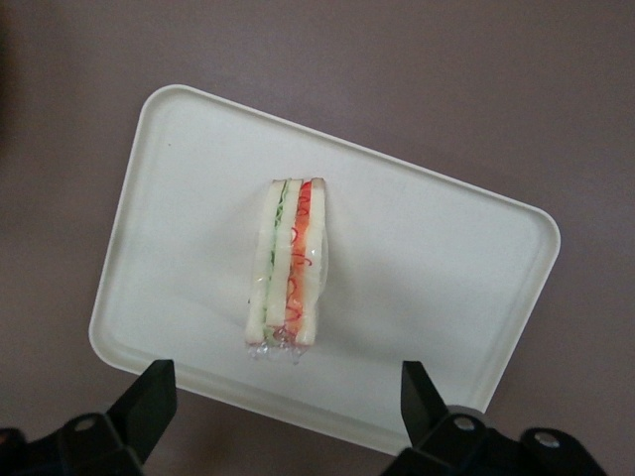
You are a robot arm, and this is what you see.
1. what's the real distance the sandwich at (289, 266) to the point at (395, 195)
Roughly is fine.
That's roughly 119 mm.
2. How far away from the viewer does the sandwich at (289, 266) sit? Roughly is fine.
Close to 280 mm.
3. how far is it the point at (326, 178) to the tray at (427, 268)
Roughly is fine.
I get 120 mm.
4. What distance is the tray at (427, 268) from the camera at? Roughly is fine.
346 mm or so.
5. Say how far the point at (132, 204) is from the point at (576, 328). Roughly is fine.
I'd say 421 mm.
